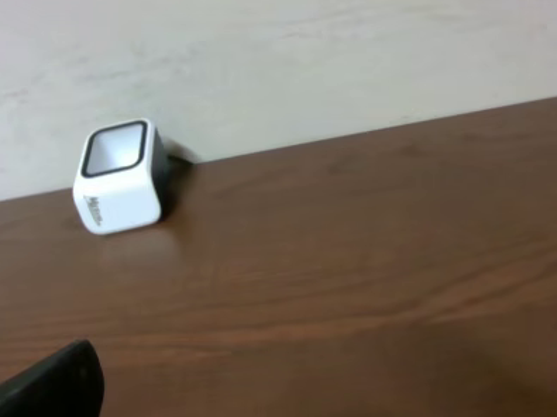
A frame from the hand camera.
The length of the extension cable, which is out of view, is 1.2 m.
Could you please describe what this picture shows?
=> A small white block-shaped object with a dark-rimmed square on its top sits near the edge of a brown wooden surface, beside a pale area, with a black gripper part in the lower left corner.
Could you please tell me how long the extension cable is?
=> The extension cable is 1.2 m long.
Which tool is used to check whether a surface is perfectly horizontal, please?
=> A spirit level
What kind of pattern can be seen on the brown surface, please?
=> Wood grain
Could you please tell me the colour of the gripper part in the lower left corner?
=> Black
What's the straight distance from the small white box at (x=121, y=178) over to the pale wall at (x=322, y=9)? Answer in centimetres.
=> 28.4 centimeters.
